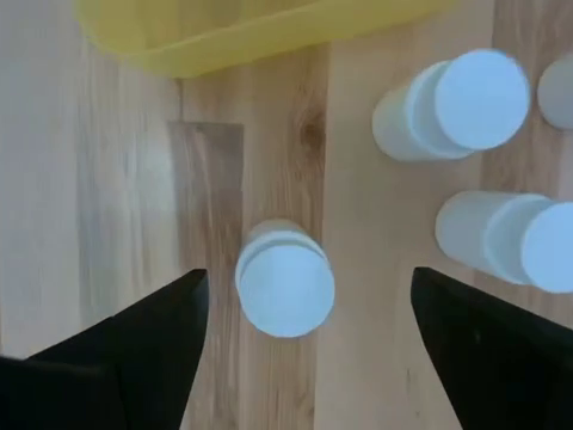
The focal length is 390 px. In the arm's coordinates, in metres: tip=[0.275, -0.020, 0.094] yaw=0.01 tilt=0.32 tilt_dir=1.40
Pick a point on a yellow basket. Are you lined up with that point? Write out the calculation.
Yellow basket: pixel (170, 24)
Going straight down, the gripper lands at: (303, 268)
Error right in the image ~ -0.062 m
Error up in the image ~ 0.116 m
Image right, in the arm's axes = (cos(yaw), sin(yaw)) = (cos(0.01), sin(0.01)) = (1.000, 0.010)
Image up, in the arm's axes = (-sin(yaw), cos(yaw)) = (-0.010, 1.000)
Move = error right * image right + error up * image up = -0.062 * (1.000, 0.010) + 0.116 * (-0.010, 1.000) = (-0.063, 0.115) m
Goal = tip + move = (0.275, -0.020) + (-0.063, 0.115) = (0.212, 0.095) m
Distance to move = sqrt((-0.063)**2 + 0.115**2) = 0.131 m
Lined up (within 0.02 m)? 0.131 >= 0.02, so no
